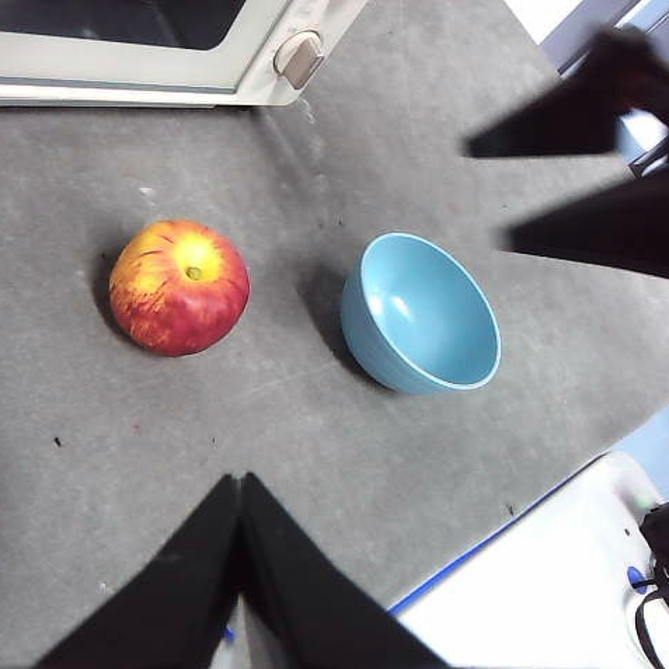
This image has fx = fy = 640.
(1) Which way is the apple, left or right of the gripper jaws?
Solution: left
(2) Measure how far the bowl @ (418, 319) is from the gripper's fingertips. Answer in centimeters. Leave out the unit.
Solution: 39.2
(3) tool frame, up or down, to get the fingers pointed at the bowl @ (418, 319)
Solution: down
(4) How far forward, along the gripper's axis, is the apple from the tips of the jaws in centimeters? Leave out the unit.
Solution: 20.9
